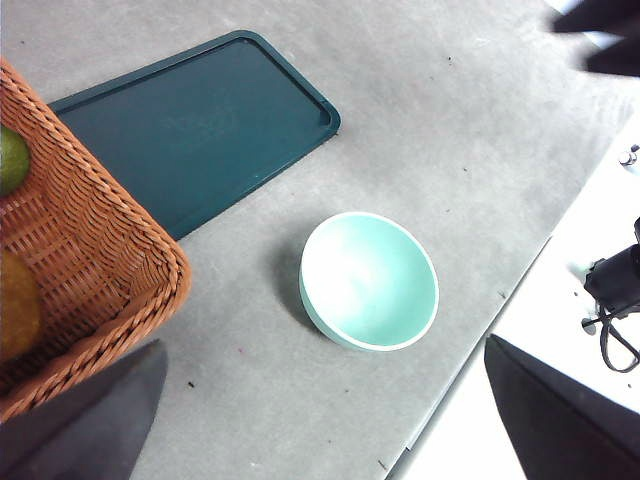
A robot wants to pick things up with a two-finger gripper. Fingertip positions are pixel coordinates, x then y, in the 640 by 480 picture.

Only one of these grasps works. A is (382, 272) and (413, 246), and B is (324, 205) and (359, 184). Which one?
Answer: A

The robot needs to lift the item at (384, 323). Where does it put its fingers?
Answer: [[285, 247], [320, 269]]

